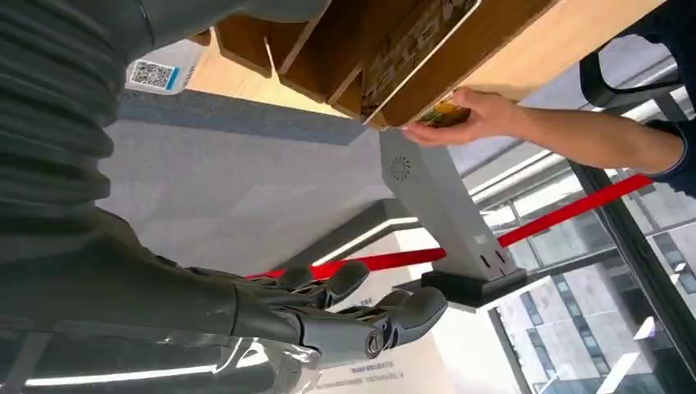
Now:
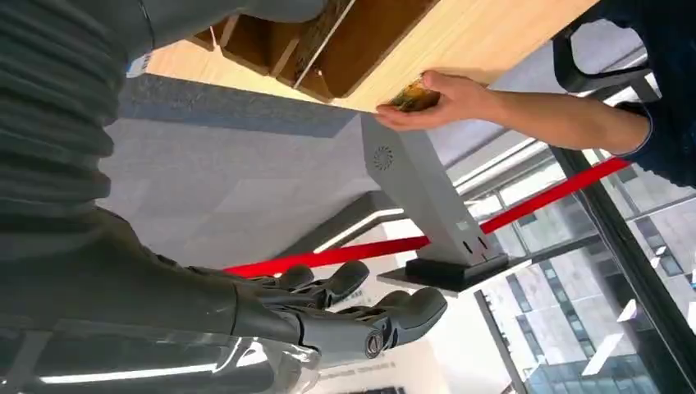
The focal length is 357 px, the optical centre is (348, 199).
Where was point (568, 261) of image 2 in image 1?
[582, 275]
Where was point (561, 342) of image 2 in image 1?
[574, 358]
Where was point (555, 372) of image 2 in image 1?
[566, 388]
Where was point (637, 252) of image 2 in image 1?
[657, 269]
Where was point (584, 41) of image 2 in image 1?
[611, 54]
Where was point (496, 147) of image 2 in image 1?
[512, 158]
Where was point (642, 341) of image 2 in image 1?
[659, 360]
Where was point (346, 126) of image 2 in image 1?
[363, 134]
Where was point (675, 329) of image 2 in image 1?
[694, 348]
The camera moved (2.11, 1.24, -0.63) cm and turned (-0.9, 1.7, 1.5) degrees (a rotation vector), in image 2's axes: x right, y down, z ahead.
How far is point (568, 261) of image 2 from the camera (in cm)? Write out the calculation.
In image 1: (582, 275)
Lens distortion: small
With the camera's turn undone = (582, 275) rotated by (0.9, -1.7, -1.5) degrees = (568, 262)
Shift in y = 262 - 261 = 1 px, too small to triangulate
Depth ≈ 362.0 cm
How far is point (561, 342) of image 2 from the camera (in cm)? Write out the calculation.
In image 1: (574, 358)
Lens distortion: small
With the camera's turn undone = (574, 358) rotated by (0.9, -1.7, -1.5) degrees = (562, 343)
Shift in x = 562 - 561 = 1 px, too small to triangulate
Depth ≈ 366.9 cm
